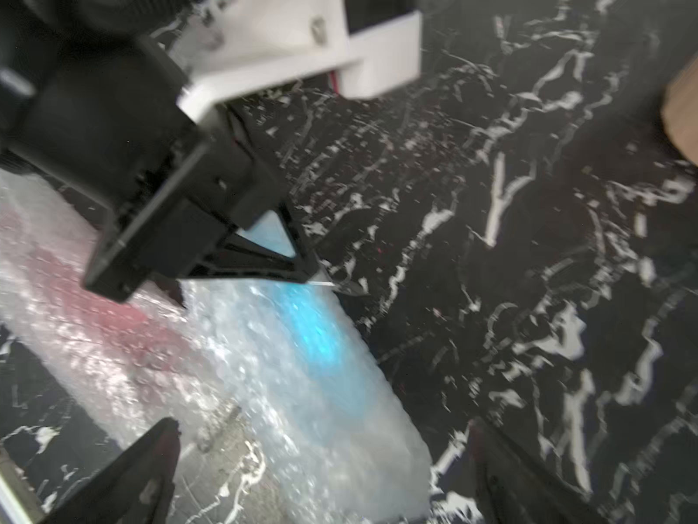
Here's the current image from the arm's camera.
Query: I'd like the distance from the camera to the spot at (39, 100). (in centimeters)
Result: I'd say 6.9 centimeters.
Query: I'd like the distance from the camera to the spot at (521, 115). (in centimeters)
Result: I'd say 28.0 centimeters.
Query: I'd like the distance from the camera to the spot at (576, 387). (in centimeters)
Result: I'd say 22.7 centimeters.
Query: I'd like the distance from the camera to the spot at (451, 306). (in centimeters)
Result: I'd say 23.8 centimeters.
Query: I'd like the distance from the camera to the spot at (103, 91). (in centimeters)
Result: I'd say 7.6 centimeters.
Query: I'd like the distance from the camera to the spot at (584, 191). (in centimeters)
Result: I'd say 26.4 centimeters.
